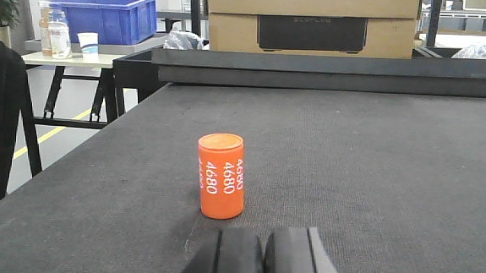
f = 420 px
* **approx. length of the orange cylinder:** 89mm
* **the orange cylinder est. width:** 45mm
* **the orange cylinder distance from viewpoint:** 416mm
